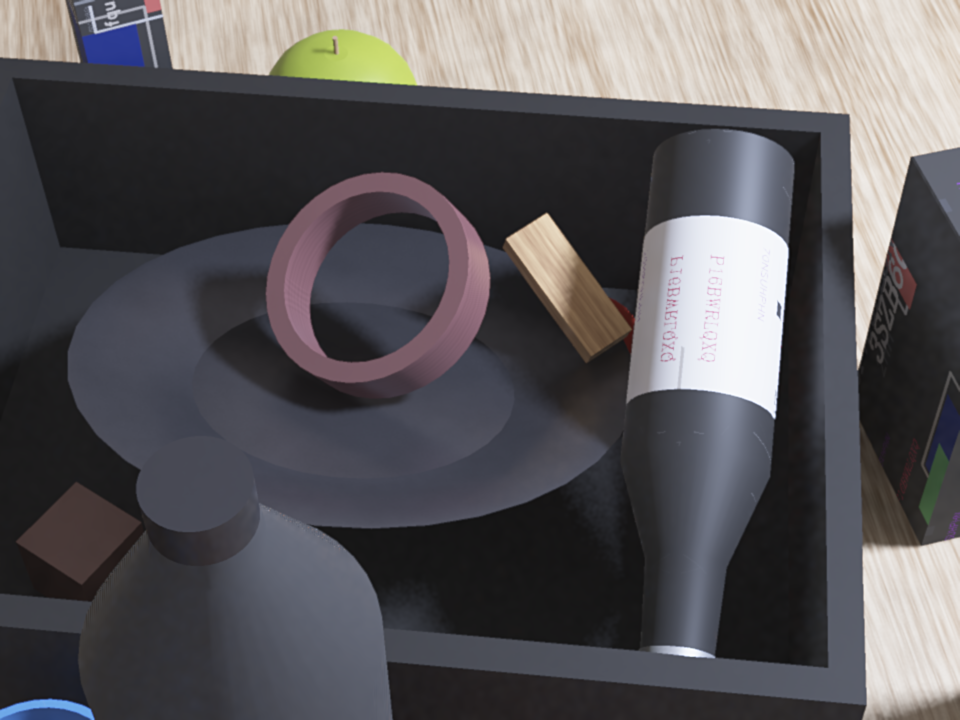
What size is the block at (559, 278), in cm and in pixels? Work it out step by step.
Actual size ≈ 6.5 cm
Opposite edges: (523, 228), (609, 347)
Size in the image = √((609 − 523)² + (347 − 228)²) = 147 px
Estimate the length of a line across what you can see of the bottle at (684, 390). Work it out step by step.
Actual size ≈ 5.9 cm
Opposite edges: (628, 385), (775, 398)
Size in the image = √((775 − 628)² + (398 − 385)²) = 148 px
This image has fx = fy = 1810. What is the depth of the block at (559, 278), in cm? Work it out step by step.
Depth = focal length × actual size / size in the image = 1810 × 6.5 / 147 = 80.0 cm
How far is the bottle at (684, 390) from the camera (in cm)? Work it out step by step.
Depth = focal length × actual size / size in the image = 1810 × 5.9 / 148 = 72.2 cm
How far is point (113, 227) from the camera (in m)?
0.915
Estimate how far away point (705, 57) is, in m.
1.022
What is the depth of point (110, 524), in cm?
77.8
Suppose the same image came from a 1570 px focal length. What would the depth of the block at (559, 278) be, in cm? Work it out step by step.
Depth = focal length × actual size / size in the image = 1570 × 6.5 / 147 = 69.4 cm
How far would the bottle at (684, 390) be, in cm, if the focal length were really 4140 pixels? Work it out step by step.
Depth = focal length × actual size / size in the image = 4140 × 5.9 / 148 = 165.0 cm
